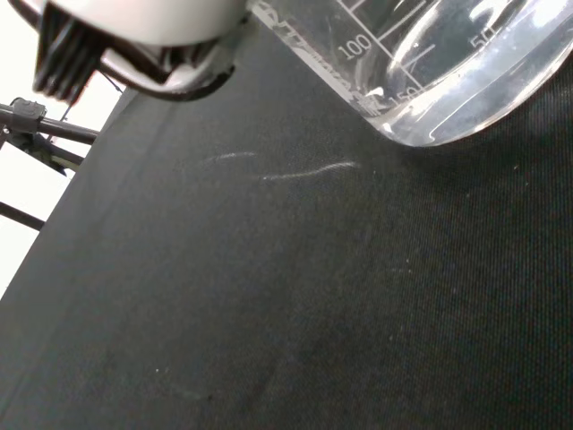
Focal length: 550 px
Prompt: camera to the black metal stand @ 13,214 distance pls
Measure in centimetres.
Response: 97.5cm.

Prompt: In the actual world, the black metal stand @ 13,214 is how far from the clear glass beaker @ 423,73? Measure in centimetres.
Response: 99.4cm.

